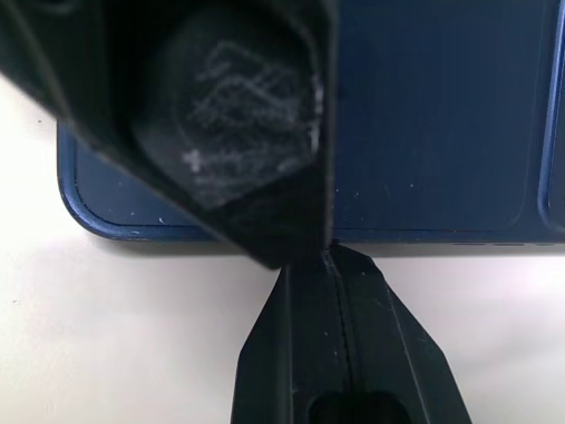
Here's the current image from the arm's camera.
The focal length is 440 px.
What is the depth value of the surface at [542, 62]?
0.131 m
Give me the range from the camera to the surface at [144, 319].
0.108 m
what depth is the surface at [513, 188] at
0.127 m
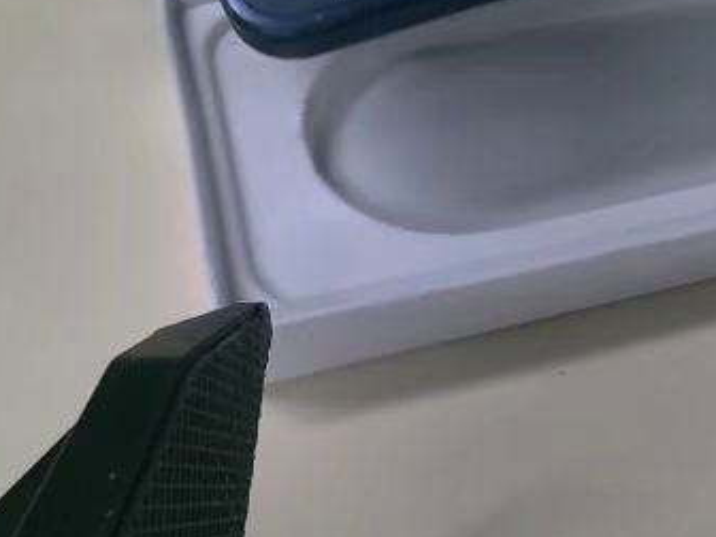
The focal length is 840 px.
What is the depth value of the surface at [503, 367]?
0.154 m
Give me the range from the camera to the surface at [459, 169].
0.179 m
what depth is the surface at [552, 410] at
0.149 m
